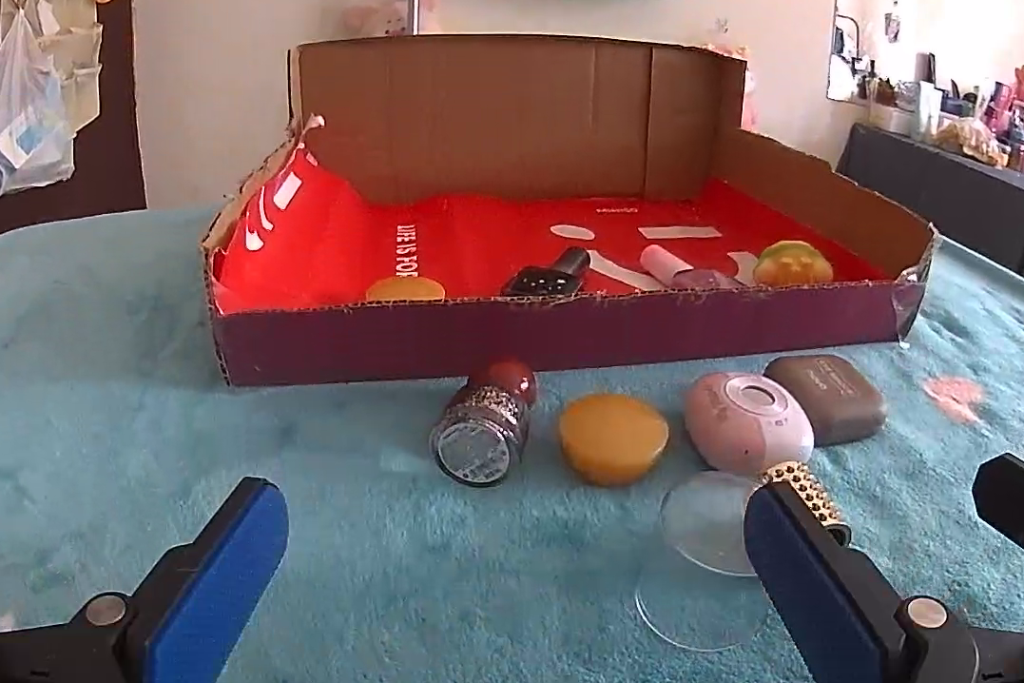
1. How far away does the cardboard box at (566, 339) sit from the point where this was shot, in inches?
around 9.4 in
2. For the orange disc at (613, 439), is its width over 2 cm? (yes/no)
yes
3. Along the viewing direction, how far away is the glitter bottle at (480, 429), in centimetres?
around 18.2 cm
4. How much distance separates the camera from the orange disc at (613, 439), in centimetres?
around 18.9 cm
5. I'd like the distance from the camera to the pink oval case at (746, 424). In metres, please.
around 0.185 m
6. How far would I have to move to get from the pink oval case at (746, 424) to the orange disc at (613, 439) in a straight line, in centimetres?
around 4.6 cm
